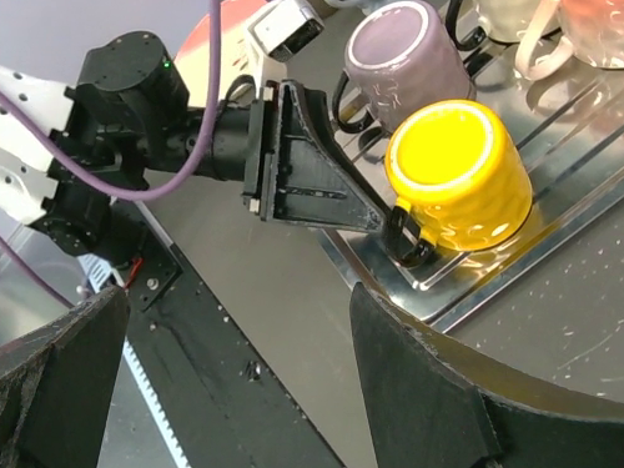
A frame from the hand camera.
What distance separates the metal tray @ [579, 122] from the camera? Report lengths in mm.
approx. 370 mm

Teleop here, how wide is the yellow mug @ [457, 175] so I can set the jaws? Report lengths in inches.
approx. 3.2 in

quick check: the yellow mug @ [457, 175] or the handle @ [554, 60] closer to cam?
the yellow mug

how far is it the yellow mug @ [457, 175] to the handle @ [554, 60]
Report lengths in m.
approx. 0.162 m

